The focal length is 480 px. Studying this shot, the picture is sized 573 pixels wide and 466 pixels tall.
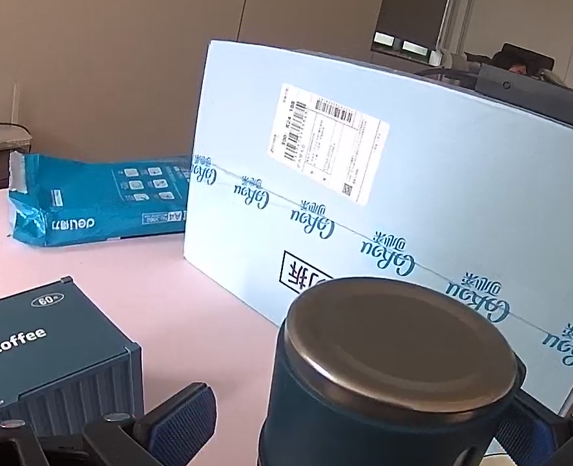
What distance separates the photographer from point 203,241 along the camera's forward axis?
567mm

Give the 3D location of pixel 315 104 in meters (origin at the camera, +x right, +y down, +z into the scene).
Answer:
(0.023, -0.113, 0.413)

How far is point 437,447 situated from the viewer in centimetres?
8.9

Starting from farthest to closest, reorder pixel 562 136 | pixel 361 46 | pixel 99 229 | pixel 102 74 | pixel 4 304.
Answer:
pixel 361 46, pixel 102 74, pixel 99 229, pixel 4 304, pixel 562 136

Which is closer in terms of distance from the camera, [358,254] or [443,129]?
[443,129]

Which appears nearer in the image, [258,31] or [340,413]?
[340,413]

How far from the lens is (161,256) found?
602 mm

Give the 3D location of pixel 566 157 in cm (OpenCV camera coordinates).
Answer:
(17.5, -5.2, 26.7)

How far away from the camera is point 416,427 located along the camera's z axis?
0.086 m

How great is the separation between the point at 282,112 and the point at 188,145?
187.1 cm

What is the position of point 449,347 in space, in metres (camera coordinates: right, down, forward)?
(0.036, 0.026, 0.102)

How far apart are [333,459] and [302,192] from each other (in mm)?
359

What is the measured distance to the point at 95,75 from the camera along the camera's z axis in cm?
171.6

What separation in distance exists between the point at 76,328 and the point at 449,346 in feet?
0.852

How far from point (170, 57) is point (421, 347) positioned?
6.806 ft

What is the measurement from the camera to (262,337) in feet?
1.569

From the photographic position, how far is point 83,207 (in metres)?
0.597

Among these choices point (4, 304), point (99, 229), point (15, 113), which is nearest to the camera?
point (4, 304)

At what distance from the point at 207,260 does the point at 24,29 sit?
4.645 feet

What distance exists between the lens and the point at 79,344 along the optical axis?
0.908ft

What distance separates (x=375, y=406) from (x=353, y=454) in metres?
0.014

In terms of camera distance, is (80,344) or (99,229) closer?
(80,344)

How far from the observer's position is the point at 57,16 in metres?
1.490
